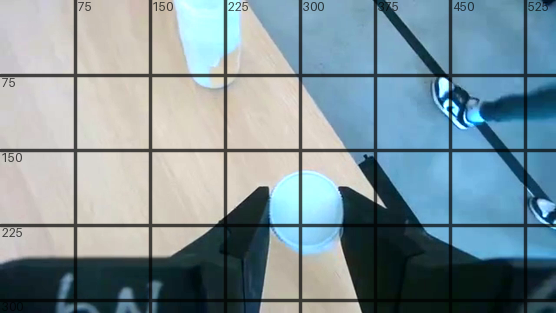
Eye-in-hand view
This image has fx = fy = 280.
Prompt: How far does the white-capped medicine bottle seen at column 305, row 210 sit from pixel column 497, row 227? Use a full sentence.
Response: Going straight from pixel column 497, row 227 to the white-capped medicine bottle seen at column 305, row 210 covers 154.3 centimeters.

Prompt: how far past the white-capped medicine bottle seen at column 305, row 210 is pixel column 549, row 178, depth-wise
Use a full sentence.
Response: The camera's distance to pixel column 549, row 178 is greater than its distance to the white-capped medicine bottle seen at column 305, row 210 by 128.9 centimeters.

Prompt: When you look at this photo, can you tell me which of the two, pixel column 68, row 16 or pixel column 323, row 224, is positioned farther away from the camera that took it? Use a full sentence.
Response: Of the pair pixel column 68, row 16 and pixel column 323, row 224, the one farther out is pixel column 68, row 16.

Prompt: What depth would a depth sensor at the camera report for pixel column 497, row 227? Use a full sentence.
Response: The camera is separated from pixel column 497, row 227 by 124.9 centimeters.

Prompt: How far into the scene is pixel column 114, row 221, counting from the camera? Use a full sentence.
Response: Judging by eye, pixel column 114, row 221 is 15.1 centimeters from the camera.

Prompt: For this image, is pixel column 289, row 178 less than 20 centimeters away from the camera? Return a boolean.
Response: True

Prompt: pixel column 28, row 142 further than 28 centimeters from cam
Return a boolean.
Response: False

